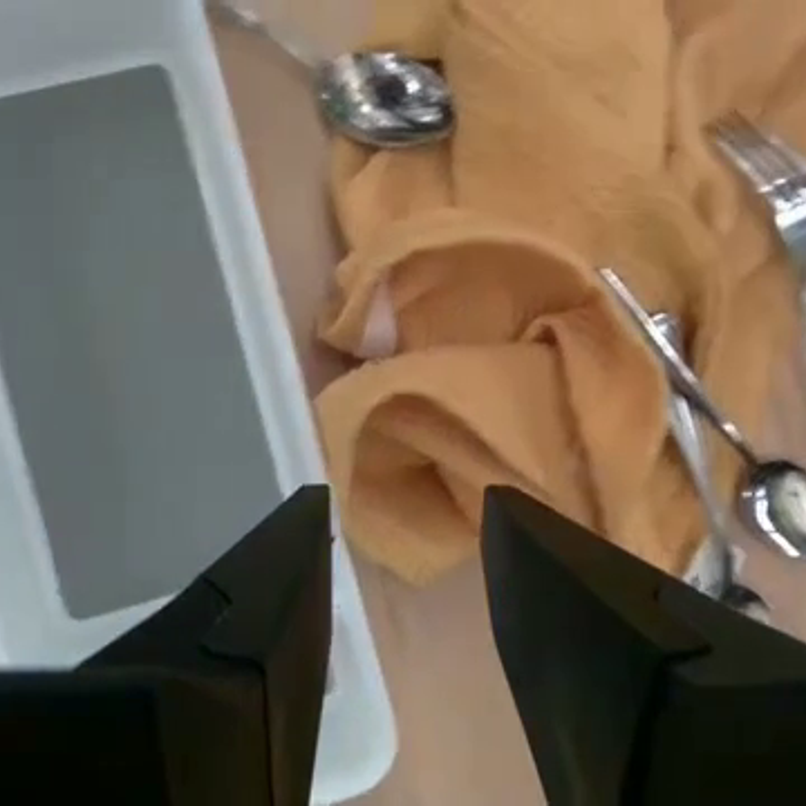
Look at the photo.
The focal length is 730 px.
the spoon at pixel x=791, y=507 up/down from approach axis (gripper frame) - Down: 9.3 cm
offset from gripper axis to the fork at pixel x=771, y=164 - Right: 17.0 cm, up: 4.3 cm
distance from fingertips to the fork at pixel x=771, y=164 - 28.1 cm
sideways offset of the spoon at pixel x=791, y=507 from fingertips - Right: 18.2 cm
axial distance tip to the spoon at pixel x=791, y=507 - 17.5 cm
